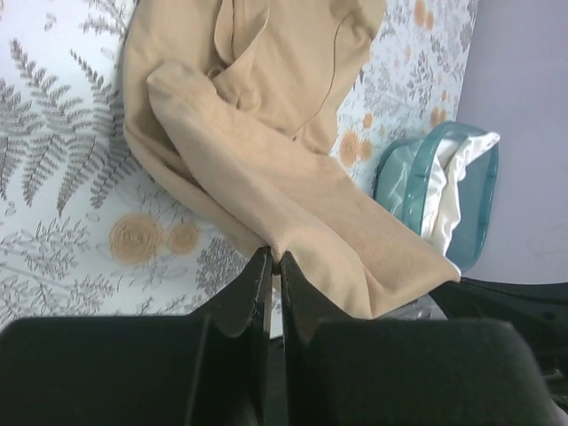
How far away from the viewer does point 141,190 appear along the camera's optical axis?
258 mm

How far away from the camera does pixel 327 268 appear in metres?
0.181

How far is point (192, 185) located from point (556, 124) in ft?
2.363

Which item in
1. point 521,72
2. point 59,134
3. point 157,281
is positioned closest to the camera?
point 59,134

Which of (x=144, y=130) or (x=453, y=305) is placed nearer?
(x=144, y=130)

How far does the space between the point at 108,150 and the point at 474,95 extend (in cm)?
75.2

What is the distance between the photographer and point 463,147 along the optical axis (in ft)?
1.757

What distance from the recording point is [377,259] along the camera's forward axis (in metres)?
0.267

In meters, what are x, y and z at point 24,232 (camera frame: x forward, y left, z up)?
(0.209, 0.154, -0.010)

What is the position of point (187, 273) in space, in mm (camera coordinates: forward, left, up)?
(301, 77, -50)

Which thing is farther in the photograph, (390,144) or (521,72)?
(521,72)

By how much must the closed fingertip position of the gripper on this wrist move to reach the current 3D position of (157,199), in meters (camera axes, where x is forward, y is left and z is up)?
(0.120, 0.091, 0.031)

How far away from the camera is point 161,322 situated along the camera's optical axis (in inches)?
1.34

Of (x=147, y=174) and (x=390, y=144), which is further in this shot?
(x=390, y=144)

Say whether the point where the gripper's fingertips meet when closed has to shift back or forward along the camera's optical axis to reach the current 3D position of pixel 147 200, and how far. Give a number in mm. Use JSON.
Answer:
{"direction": "forward", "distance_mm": 114}

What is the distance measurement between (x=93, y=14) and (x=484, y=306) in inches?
13.35

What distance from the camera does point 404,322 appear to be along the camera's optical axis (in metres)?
0.033

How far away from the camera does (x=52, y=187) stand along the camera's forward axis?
21.6 centimetres

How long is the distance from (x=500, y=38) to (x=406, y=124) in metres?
0.359

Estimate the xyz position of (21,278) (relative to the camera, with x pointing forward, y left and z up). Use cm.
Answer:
(21.3, 15.8, -3.8)

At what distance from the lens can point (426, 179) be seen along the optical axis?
43.1 centimetres

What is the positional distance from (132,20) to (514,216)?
72.6 cm

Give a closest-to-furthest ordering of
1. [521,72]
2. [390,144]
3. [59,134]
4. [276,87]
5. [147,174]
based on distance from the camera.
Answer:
[59,134]
[147,174]
[276,87]
[390,144]
[521,72]

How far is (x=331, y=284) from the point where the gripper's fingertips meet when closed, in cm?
5.4

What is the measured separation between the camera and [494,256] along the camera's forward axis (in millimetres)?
694

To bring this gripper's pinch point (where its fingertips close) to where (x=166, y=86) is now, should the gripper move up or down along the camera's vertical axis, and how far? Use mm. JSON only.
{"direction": "up", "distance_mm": 102}

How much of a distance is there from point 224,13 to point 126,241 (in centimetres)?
19.3
